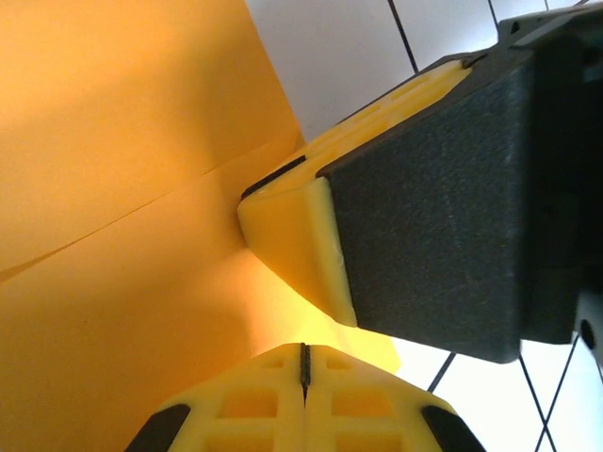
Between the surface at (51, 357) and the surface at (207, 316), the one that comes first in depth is the surface at (51, 357).
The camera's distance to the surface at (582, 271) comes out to 2.8 inches.
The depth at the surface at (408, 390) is 2.7 inches.
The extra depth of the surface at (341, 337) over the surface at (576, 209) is 2.3 inches.
